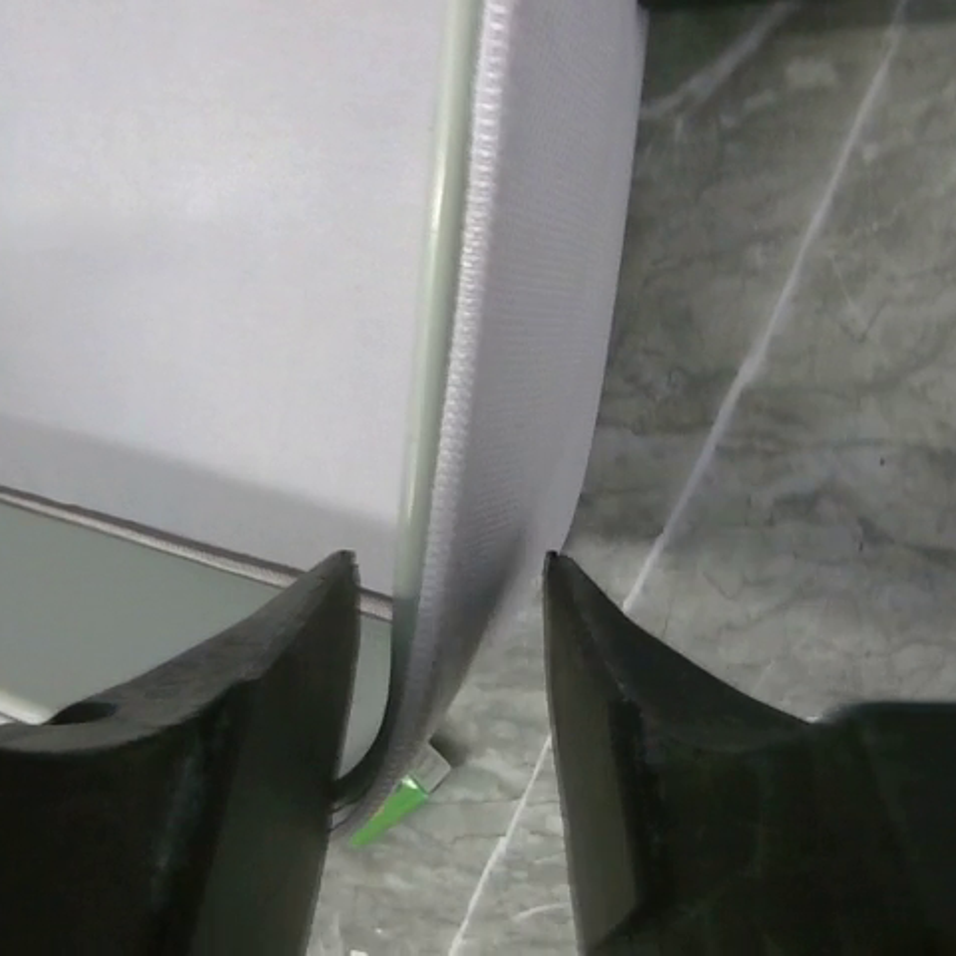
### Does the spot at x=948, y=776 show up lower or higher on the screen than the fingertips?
The spot at x=948, y=776 is lower in the photo.

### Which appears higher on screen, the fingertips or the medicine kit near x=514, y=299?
The medicine kit near x=514, y=299 is higher in the camera image.

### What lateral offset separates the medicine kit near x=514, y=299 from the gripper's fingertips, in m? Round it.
The left-right offset of the medicine kit near x=514, y=299 with respect to the end effector is 0.01 m to the right.

